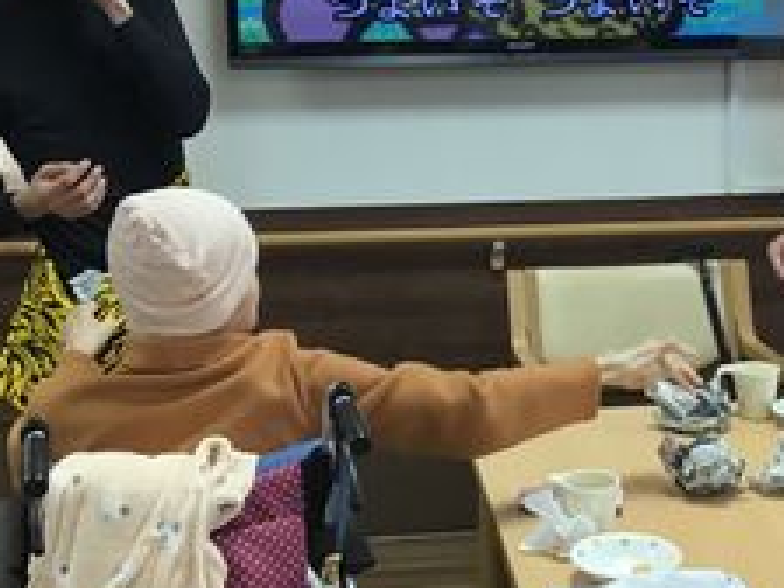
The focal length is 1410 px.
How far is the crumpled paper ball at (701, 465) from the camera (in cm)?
213.3
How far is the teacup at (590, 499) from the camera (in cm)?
201.0
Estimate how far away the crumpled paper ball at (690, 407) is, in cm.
242.6
